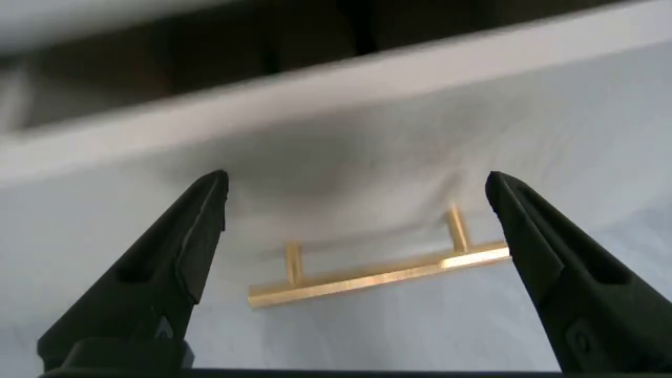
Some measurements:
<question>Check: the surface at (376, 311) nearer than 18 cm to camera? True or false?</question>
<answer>False.</answer>
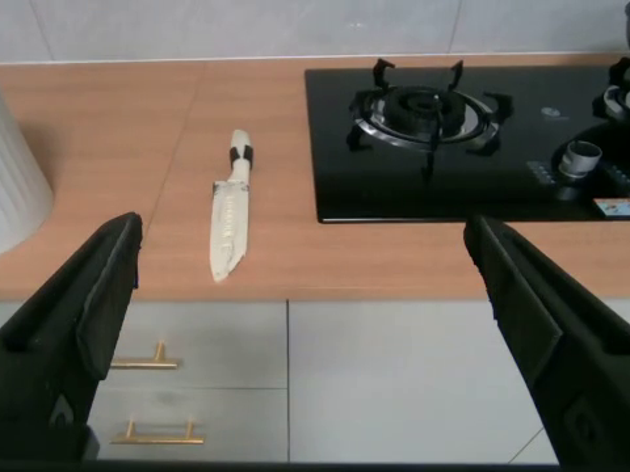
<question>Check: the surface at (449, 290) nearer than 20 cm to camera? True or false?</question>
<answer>False.</answer>
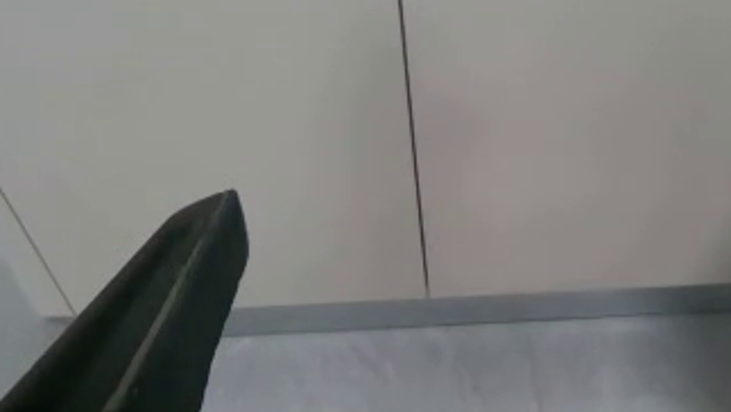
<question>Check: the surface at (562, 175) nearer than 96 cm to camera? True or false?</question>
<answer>True.</answer>
